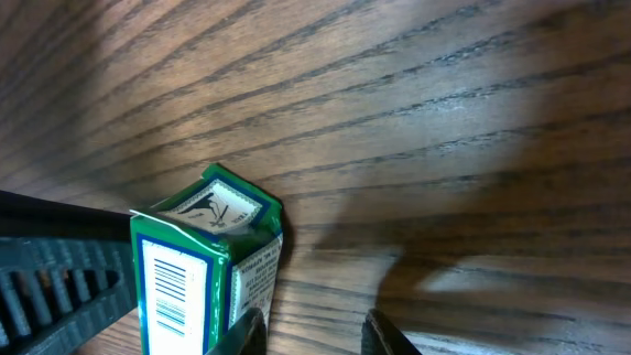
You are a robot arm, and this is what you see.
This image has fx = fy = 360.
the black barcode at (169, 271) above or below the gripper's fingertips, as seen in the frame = above
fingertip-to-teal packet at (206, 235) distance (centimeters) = 3.8
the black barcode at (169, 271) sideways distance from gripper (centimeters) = 3.4 to the left
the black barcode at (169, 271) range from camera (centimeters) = 8.6
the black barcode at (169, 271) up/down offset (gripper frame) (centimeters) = 1.9 up
